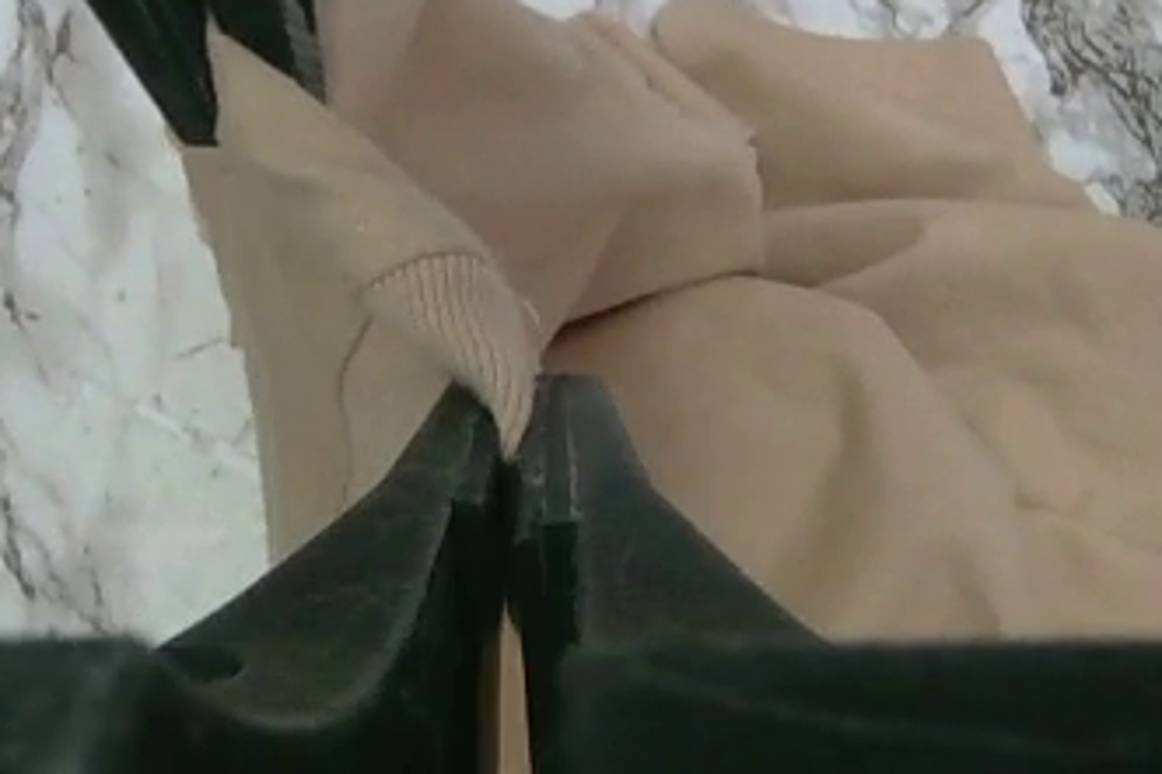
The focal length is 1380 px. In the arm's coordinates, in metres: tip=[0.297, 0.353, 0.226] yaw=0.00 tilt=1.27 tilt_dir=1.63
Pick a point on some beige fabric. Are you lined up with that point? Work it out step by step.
Beige fabric: pixel (880, 394)
Spot straight below the gripper: (524, 392)
Error right in the image ≈ 0.048 m
Error up in the image ≈ 0.035 m
Image right, in the arm's axes = (cos(yaw), sin(yaw)) = (cos(0.00), sin(0.00)) = (1.000, 0.000)
Image up, in the arm's axes = (-sin(yaw), cos(yaw)) = (0.000, 1.000)
Move = error right * image right + error up * image up = 0.048 * (1.000, 0.000) + 0.035 * (0.000, 1.000) = (0.048, 0.035) m
Target = tip + move = (0.297, 0.353) + (0.048, 0.035) = (0.345, 0.388) m
Length of the move = sqrt(0.048^2 + 0.035^2) = 0.059 m
Lined up (within 0.02 m)? 0.059 >= 0.02, so no
